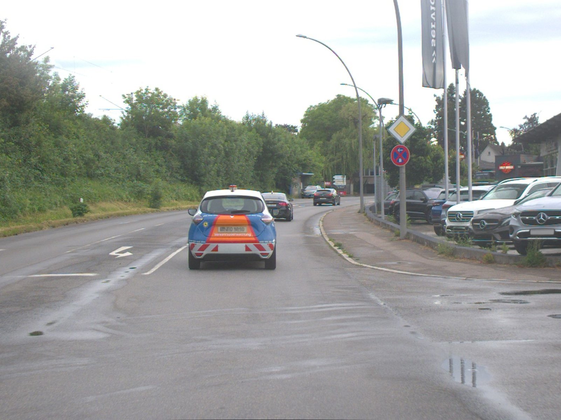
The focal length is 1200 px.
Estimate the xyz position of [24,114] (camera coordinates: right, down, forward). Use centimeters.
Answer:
(-1231, -455, 5757)

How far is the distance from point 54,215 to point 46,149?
6.33 m

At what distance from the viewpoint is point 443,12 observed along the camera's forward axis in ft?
123

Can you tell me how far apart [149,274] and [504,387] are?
13.5 metres

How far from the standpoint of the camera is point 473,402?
898 centimetres

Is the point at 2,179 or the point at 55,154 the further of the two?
the point at 55,154

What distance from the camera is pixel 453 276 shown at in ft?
72.8

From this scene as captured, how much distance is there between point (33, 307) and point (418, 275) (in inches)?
351

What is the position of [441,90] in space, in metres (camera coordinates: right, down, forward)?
(5.04, -3.72, 37.63)

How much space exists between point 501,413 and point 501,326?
18.9ft

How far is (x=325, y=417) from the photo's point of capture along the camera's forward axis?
8393 millimetres

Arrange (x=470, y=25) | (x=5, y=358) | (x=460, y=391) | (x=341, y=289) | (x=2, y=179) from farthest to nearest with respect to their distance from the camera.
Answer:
(x=2, y=179), (x=470, y=25), (x=341, y=289), (x=5, y=358), (x=460, y=391)

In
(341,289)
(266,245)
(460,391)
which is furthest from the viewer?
(266,245)

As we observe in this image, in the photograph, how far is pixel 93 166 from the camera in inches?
2659

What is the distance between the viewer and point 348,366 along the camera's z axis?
10964mm

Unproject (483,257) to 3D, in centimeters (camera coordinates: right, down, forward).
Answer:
(408, 94, 2426)

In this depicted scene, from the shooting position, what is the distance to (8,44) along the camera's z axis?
190ft

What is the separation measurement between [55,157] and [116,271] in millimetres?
36712

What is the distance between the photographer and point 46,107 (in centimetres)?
5763

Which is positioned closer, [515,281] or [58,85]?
[515,281]

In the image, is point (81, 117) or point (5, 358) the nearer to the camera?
point (5, 358)

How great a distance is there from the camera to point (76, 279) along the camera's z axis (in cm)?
2151

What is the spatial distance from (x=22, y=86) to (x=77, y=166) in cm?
810
